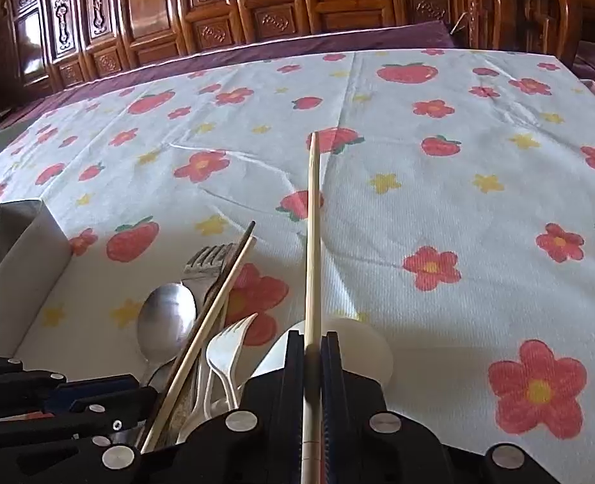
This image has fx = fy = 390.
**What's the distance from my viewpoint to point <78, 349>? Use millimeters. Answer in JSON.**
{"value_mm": 230}

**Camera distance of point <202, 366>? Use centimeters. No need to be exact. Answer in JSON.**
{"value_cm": 19}

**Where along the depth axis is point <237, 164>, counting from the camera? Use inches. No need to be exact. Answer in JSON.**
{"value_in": 14}

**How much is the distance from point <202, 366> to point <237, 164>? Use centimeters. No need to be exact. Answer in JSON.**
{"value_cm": 21}

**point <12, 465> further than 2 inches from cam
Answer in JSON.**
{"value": true}

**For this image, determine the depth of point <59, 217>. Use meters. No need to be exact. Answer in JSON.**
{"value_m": 0.36}

